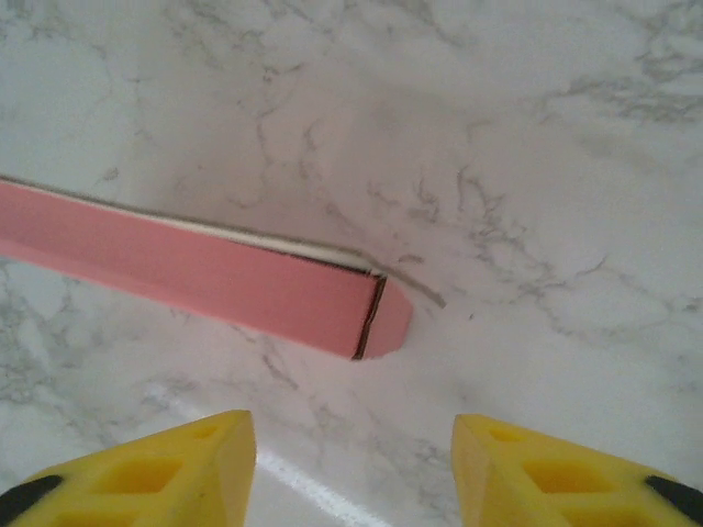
**Question:** Between the surface at (203, 123) and the surface at (568, 23), how far is it? Report lengths in cm. Number only.
**Answer:** 23.8

**Question:** From the camera, how far is the surface at (285, 455)? Report lengths in cm. Number only.
**Answer:** 26.8

**Question:** Now determine: the surface at (536, 315) or the surface at (325, 328), which is farther from the camera?
**Answer:** surface at (536, 315)

**Question:** Please compute the straight-line distance between the surface at (69, 37) and the surface at (243, 280). Report lengths in cm. Number only.
**Answer:** 32.0

**Question:** Looking at this photo, what's the depth of the surface at (203, 123)? Report lengths in cm. Number only.
**Answer:** 29.9

**Question:** Checking: how far is the surface at (325, 328) from the surface at (536, 315)? Report lengths in cm. Number only.
**Answer:** 15.4

